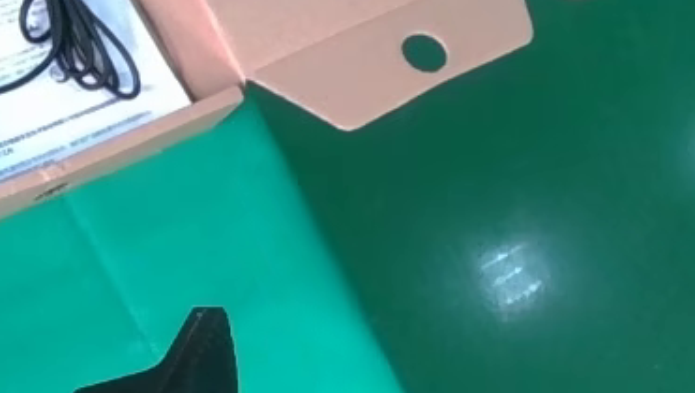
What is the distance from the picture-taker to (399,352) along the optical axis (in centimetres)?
44.9

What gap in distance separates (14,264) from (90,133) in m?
0.072

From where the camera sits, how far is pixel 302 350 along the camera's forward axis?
1.396 ft

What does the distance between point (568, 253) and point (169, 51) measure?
26.9cm

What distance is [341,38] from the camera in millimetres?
420

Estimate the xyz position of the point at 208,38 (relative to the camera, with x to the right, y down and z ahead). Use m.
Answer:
(-0.064, -0.074, 0.404)

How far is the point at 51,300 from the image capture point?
0.383 meters

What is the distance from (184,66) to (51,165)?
0.101 m

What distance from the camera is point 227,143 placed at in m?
0.440

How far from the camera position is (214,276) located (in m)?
0.418

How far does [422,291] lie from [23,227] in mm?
208

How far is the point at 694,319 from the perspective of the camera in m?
0.550

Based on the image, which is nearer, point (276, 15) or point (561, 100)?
point (276, 15)

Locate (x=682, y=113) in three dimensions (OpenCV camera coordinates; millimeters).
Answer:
(248, -62, 590)

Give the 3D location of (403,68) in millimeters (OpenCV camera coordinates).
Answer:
(30, -66, 434)

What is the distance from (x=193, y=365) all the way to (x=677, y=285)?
1.631 feet

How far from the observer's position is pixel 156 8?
0.430 metres

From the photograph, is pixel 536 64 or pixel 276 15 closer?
pixel 276 15

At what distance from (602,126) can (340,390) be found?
0.269 meters

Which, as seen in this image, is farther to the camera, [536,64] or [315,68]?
[536,64]

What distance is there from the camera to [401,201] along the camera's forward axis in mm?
476
